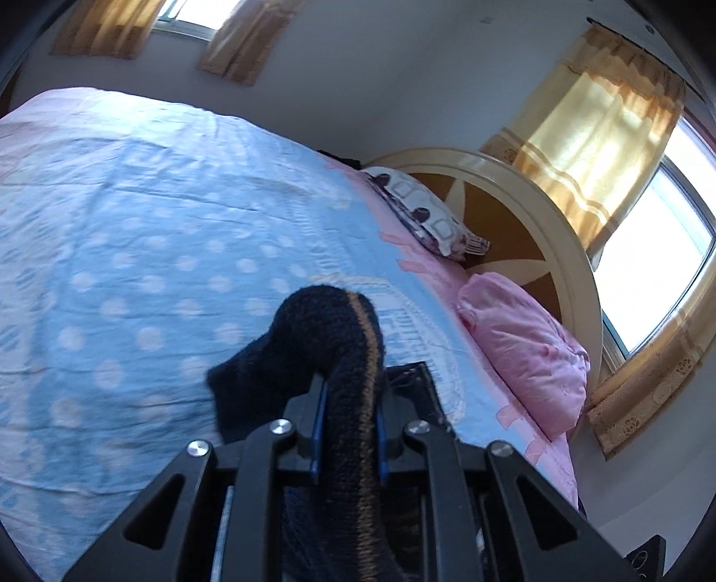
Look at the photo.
> As seen in the photo, which lies farther from the camera: the surface at 409,226 or the bed at pixel 134,269?
The surface at 409,226.
> Of the surface at 391,194 and the surface at 159,108, is the latter farther from the camera? Answer yes or no.
No.
> How far off is the surface at 412,135 from whoever took this picture? Say it as you would aloud.
One hundred fifty-two centimetres.
> Estimate how far from the lens the surface at 317,456 is. Say it as you would aloud.
Seven centimetres.
> Verify: the surface at 362,91 has smaller depth from the camera than the surface at 449,166. Answer yes or no.
No.
> What distance separates the surface at 412,135 from the bed at pixel 134,269? Say it as you would aloud.
One hundred seventy-nine centimetres.
> Checking: how far is the surface at 362,91 from the surface at 449,166? Say it as you would aloud.
One hundred six centimetres.
